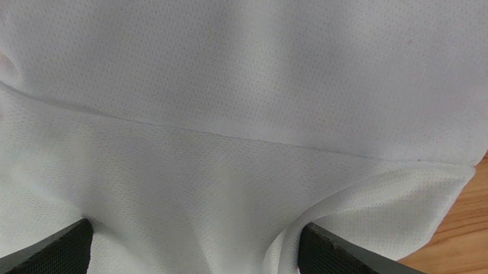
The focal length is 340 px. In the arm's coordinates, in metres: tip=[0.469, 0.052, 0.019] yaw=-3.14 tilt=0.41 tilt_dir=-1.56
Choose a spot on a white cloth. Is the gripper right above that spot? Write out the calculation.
White cloth: at (202, 119)
Spot straight below the gripper: (193, 218)
Gap right in the image ≈ 0.004 m
Gap up in the image ≈ 0.047 m
Image right, in the arm's axes = (cos(yaw), sin(yaw)) = (cos(-3.14), sin(-3.14)) = (-1.000, -0.002)
Image up, in the arm's axes = (-sin(yaw), cos(yaw)) = (0.002, -1.000)
Move = gap right · image right + gap up · image up = 0.004 · (-1.000, -0.002) + 0.047 · (0.002, -1.000) = (-0.004, -0.047) m
Target = tip + move = (0.469, 0.052) + (-0.004, -0.047) = (0.465, 0.005) m
Length of the move = √((-0.004)² + (-0.047)²) = 0.047 m
Lined up (within 0.02 m)? 0.047 ≥ 0.02, so no
